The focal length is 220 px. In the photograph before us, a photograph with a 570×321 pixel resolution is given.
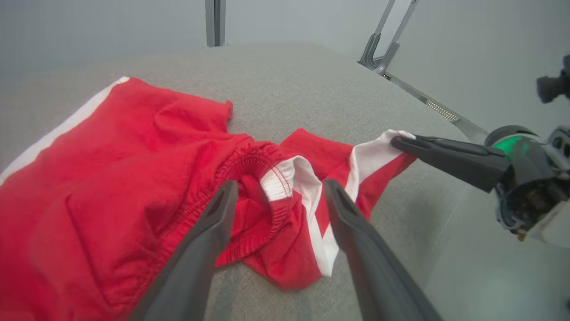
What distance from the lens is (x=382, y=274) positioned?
61mm

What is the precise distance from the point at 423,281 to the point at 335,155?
14.9 cm

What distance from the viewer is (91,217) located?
0.13 m

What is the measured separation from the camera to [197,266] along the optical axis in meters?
0.07

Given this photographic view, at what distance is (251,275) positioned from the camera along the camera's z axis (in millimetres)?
167

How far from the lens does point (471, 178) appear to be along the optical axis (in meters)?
0.16

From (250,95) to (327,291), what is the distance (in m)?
0.26

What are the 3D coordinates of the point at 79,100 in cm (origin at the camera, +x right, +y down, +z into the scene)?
(-23.3, -7.9, 23.5)

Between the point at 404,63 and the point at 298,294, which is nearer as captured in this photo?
the point at 298,294

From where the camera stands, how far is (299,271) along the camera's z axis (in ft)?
0.52

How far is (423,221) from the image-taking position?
0.25 metres

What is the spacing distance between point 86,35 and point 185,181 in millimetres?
589

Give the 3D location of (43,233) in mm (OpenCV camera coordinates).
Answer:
(-133, 35, 112)

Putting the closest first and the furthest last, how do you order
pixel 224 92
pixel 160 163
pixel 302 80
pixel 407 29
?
pixel 160 163 → pixel 224 92 → pixel 302 80 → pixel 407 29

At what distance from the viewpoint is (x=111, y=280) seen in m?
0.12

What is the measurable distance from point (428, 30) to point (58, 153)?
1344 mm

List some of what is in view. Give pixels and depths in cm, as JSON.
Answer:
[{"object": "waistband", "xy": [240, 165], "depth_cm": 16.5}]

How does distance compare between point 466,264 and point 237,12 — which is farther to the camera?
point 237,12
